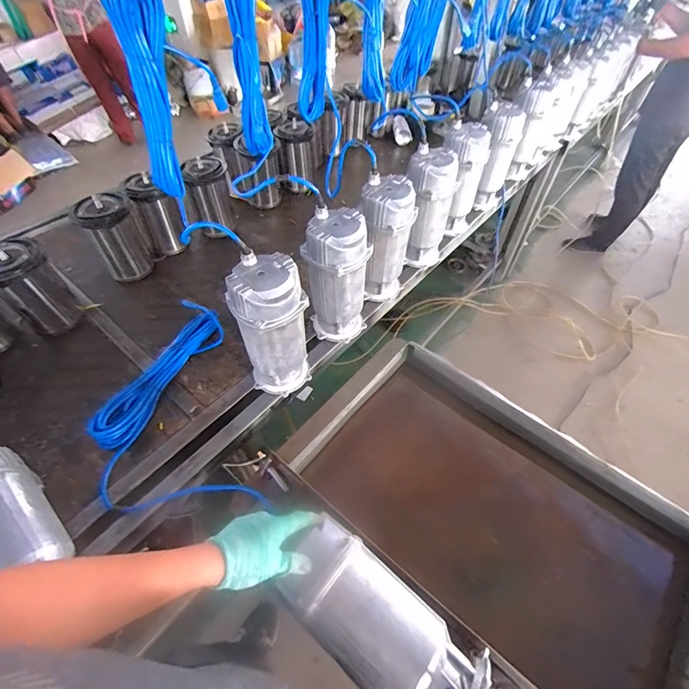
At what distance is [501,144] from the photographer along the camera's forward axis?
116.5 centimetres

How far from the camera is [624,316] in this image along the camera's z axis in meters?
2.095

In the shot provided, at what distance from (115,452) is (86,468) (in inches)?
2.54

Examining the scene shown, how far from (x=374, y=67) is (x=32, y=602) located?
1.296 metres

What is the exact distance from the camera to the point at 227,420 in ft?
2.640

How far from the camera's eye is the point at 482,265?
2386 mm

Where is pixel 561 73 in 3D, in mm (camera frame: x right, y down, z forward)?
(789, -986, 1367)

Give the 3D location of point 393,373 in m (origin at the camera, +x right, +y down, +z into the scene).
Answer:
(0.125, 0.075, 0.968)

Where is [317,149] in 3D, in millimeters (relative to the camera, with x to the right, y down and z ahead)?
(-108, -774, 1491)

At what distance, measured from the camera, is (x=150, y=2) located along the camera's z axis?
1.937 ft

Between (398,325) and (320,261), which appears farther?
(398,325)

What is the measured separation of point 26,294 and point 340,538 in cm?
88.7

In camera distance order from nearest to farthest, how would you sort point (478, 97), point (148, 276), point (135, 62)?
point (135, 62)
point (148, 276)
point (478, 97)

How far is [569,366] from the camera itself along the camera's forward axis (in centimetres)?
188.1

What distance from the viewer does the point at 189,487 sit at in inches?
28.72

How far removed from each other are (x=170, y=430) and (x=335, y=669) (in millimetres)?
981

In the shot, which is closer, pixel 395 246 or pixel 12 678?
pixel 12 678

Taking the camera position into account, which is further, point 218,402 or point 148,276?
point 148,276

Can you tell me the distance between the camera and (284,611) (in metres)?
1.242

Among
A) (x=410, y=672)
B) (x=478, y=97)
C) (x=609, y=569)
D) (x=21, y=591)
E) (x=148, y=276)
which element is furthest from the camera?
(x=478, y=97)

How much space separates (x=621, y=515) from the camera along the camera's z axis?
29.69 inches

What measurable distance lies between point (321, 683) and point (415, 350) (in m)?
1.073

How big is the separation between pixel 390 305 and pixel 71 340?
83.6cm
